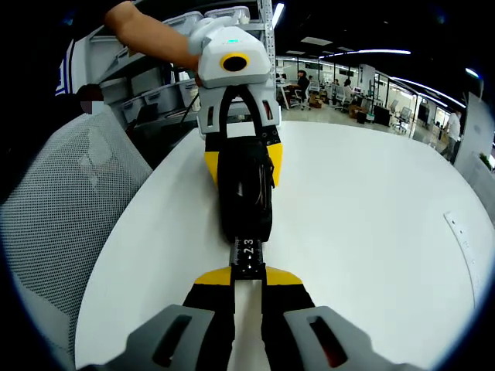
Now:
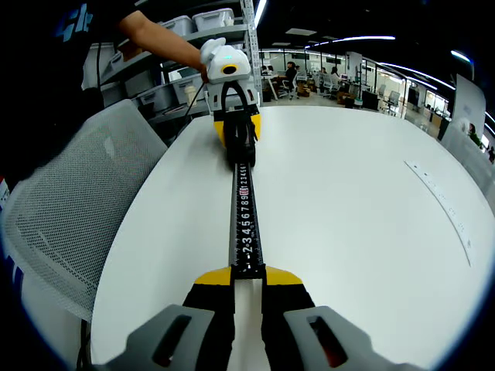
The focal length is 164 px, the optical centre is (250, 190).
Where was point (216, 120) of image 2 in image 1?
[208, 149]
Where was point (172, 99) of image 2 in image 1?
[178, 100]
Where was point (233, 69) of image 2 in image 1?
[242, 62]
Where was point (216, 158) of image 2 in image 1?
[208, 206]
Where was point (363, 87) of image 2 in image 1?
[375, 102]
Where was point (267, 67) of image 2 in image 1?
[280, 75]
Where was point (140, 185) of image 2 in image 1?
[113, 224]
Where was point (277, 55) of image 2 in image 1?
[290, 63]
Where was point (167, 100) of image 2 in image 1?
[173, 102]
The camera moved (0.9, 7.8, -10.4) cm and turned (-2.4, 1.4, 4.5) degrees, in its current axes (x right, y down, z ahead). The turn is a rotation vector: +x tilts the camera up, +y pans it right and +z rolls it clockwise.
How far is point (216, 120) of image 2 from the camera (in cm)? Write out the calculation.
Match in image 1: (208, 149)
Lens distortion: too large to triangulate
Depth by eye ~ 28.1 cm
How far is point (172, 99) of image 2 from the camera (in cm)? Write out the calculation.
Match in image 1: (178, 100)
Lens distortion: too large to triangulate
Depth by eye ~ 118.6 cm
